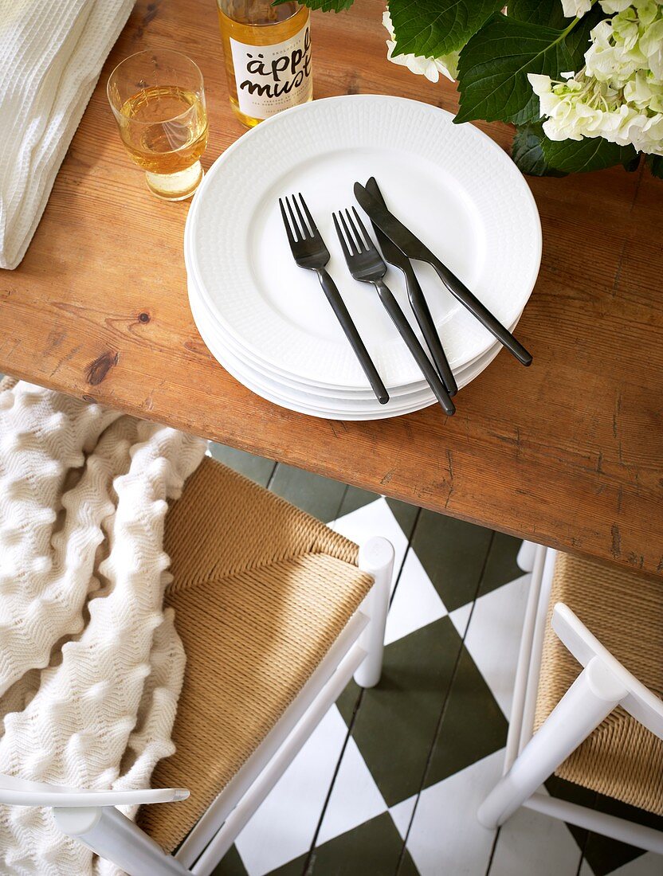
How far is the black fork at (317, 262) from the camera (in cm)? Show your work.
Edge pixels: (293, 194), (381, 404)
Real size across the view ≈ 21.6 cm
Apparent size = √((381 - 293)² + (404 - 194)²) = 228 px
Focal length ≈ 780 px
Distance = focal length × real size / apparent size = 780 × 21.6 / 228 = 73.9 cm
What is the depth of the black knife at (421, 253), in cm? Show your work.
Edge pixels: (364, 184), (526, 366)
Real size across the view ≈ 22.5 cm
Apparent size = √((526 - 364)² + (366 - 184)²) = 244 px
Distance = focal length × real size / apparent size = 780 × 22.5 / 244 = 71.9 cm
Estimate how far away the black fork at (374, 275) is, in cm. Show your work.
Edge pixels: (346, 210), (448, 415)
Real size across the view ≈ 21.4 cm
Apparent size = √((448 - 346)² + (415 - 210)²) = 229 px
Distance = focal length × real size / apparent size = 780 × 21.4 / 229 = 72.9 cm
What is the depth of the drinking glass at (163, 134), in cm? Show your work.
Edge pixels: (153, 50), (169, 200)
Real size across the view ≈ 16.0 cm
Apparent size = √((169 - 153)² + (200 - 50)²) = 151 px
Distance = focal length × real size / apparent size = 780 × 16.0 / 151 = 82.6 cm
